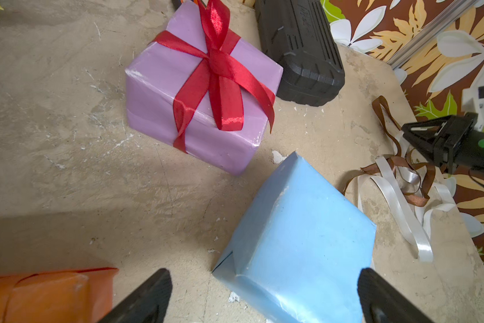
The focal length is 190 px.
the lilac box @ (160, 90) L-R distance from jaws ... Left by 9.3 cm
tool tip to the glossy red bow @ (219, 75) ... 16.2 cm
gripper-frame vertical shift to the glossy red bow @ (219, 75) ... Up by 8.1 cm
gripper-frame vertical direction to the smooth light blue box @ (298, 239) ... Down
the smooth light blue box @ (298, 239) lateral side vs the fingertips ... Right
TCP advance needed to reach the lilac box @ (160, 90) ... 11.6 cm
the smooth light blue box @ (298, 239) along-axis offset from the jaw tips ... 6.9 cm
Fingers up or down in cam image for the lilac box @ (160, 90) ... Up
